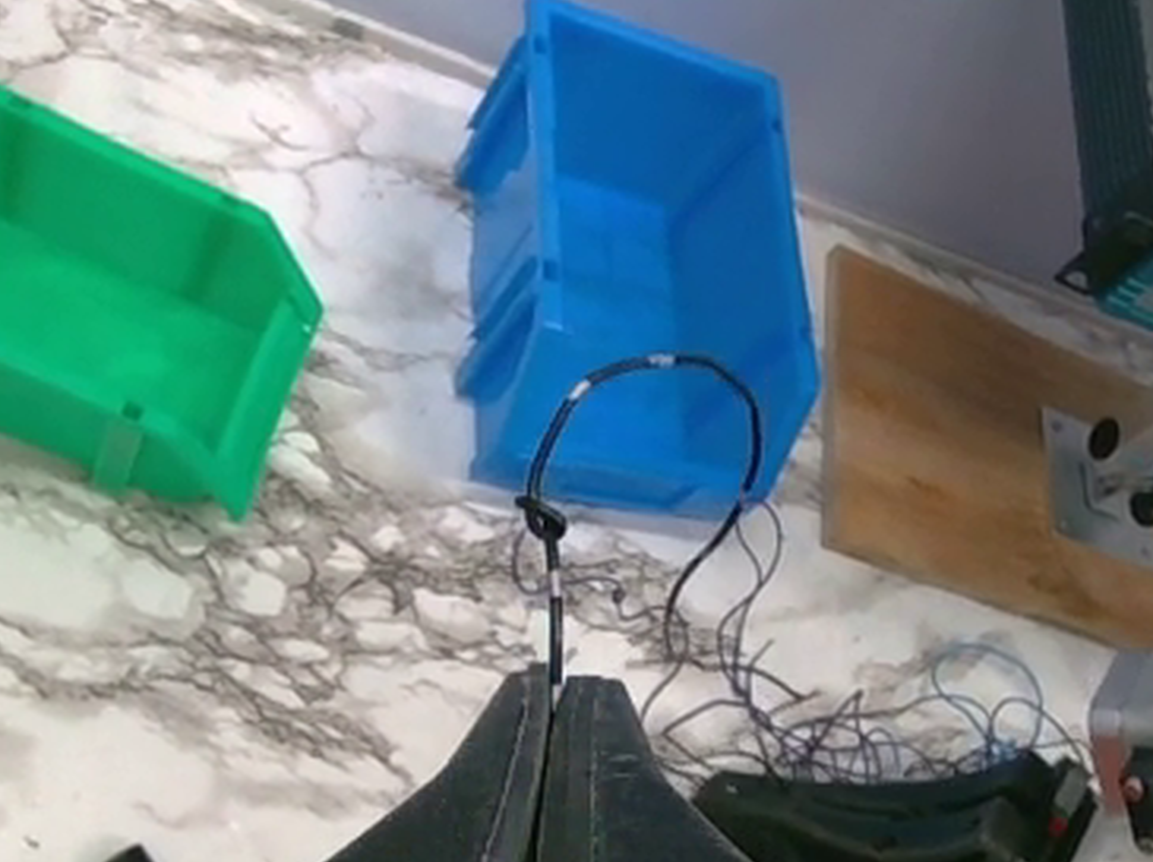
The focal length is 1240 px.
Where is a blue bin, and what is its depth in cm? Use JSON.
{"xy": [645, 251], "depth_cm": 74.4}
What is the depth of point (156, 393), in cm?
56.4
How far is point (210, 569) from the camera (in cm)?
54.9
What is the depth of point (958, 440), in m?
0.80
